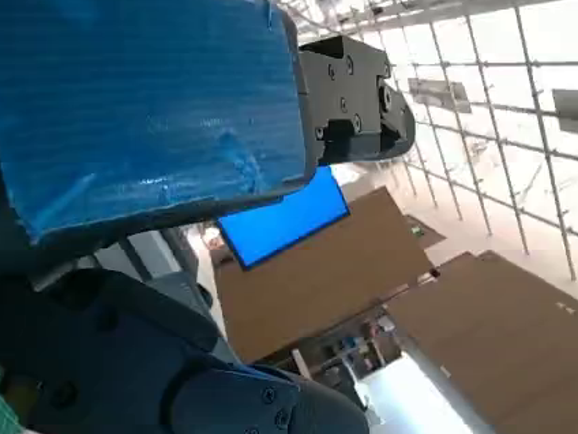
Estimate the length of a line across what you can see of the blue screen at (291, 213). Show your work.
True size ≈ 34.5 cm
Edge pixels: (231, 245), (340, 189)
Size in pixels = √((340 − 231)² + (245 − 189)²) = 123 px
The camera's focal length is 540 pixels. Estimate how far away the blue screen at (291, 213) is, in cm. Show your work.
Depth = focal length × true size / size in pixels = 540 × 34.5 / 123 = 151.5 cm
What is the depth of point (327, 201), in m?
1.517
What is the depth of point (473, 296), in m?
3.437
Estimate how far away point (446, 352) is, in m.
3.089
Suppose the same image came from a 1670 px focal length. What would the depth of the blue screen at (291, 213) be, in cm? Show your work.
Depth = focal length × true size / size in pixels = 1670 × 34.5 / 123 = 468.4 cm
